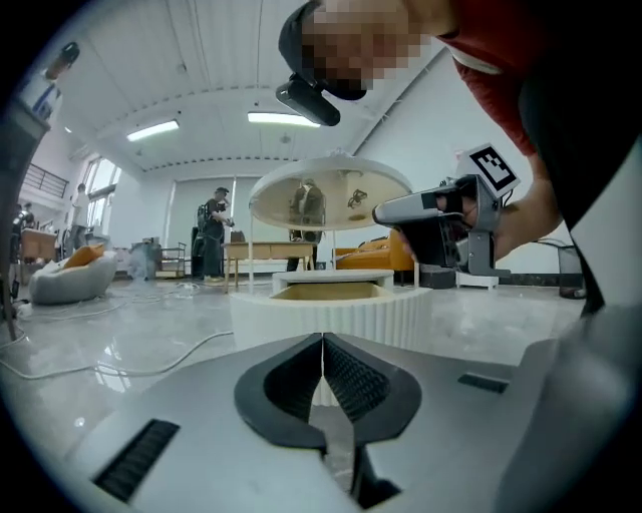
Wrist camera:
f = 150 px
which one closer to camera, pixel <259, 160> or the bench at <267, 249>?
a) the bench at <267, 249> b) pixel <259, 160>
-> a
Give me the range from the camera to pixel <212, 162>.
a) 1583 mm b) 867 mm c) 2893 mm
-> c
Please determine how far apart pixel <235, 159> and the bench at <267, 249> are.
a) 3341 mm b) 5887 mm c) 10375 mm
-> a
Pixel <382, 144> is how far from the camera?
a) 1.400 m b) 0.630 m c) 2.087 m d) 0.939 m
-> c
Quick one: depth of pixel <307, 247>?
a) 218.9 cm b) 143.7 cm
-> b
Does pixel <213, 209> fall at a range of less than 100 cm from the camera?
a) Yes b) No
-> b
